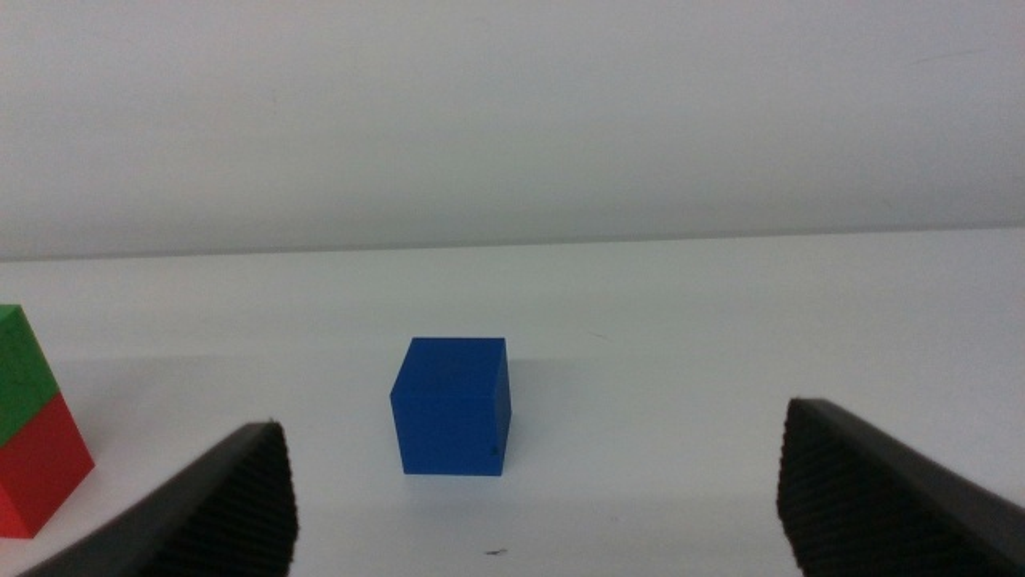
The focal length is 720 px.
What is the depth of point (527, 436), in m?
0.39
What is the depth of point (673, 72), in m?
0.59
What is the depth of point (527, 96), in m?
0.60
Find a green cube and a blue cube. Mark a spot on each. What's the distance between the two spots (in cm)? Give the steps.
Green cube: at (26, 375), depth ≈ 34.1 cm
Blue cube: at (450, 391), depth ≈ 34.5 cm
Offset in the image plane ≈ 19.9 cm
Depth offset = 34.5 - 34.1 = 0.4 cm
Distance = √(offset in the image plane² + depth offset²) = √(19.9² + 0.4²) = 19.9 cm
